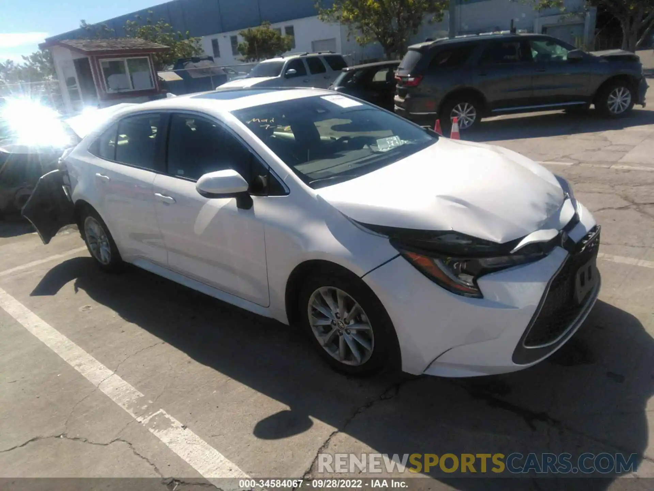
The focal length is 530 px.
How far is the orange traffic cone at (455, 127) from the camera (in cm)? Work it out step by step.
Edge pixels: (457, 116), (454, 139)
Actual size ≈ 33.2 cm
Apparent size = √((457 - 454)² + (139 - 116)²) = 23 px
Depth = focal length · actual size / apparent size = 530 · 33.2 / 23 = 765.0 cm
